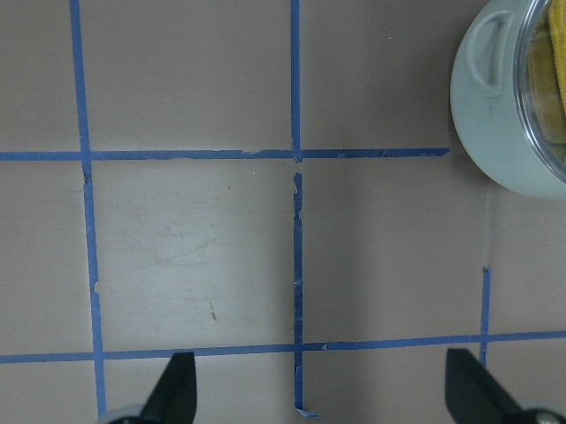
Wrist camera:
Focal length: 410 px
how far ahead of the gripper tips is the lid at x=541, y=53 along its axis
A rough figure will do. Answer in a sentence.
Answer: Only counting the approach direction, the lid at x=541, y=53 is forward of the fingertip plane by 29 centimetres.
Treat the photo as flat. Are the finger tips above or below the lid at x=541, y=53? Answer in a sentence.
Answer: The finger tips appear below the lid at x=541, y=53 in the photo.
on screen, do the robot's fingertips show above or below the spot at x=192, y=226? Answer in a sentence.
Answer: The robot's fingertips appear below the spot at x=192, y=226 in the image.
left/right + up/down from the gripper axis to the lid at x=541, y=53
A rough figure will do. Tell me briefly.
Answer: You'd move 26 centimetres right and 20 centimetres up.
